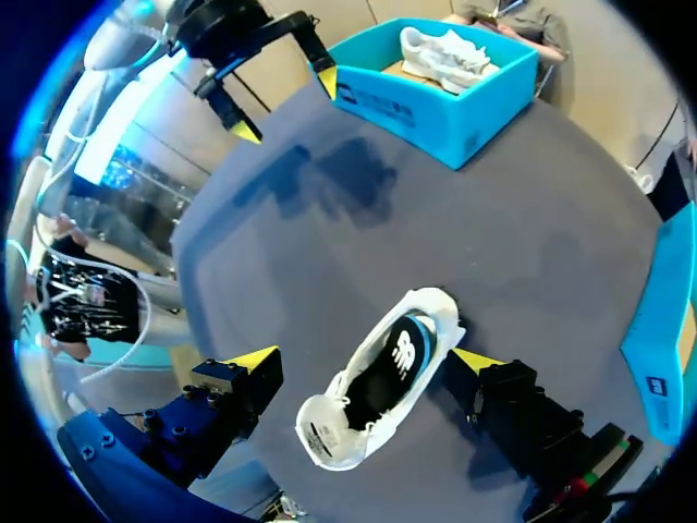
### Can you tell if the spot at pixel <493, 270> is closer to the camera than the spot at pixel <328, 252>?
yes

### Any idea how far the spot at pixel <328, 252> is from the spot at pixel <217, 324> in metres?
As the crow flies, the spot at pixel <328, 252> to the spot at pixel <217, 324> is 0.30 m.

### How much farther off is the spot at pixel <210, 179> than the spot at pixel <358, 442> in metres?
The difference in camera distance, the spot at pixel <210, 179> minus the spot at pixel <358, 442>, is 0.41 m.

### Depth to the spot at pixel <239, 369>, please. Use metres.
Seen from the camera, the spot at pixel <239, 369> lies at a depth of 0.07 m.

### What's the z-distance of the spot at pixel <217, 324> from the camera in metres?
From where the picture was taken, the spot at pixel <217, 324> is about 0.41 m away.

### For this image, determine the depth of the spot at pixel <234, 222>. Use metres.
The distance between the lens and the spot at pixel <234, 222> is 0.46 m.

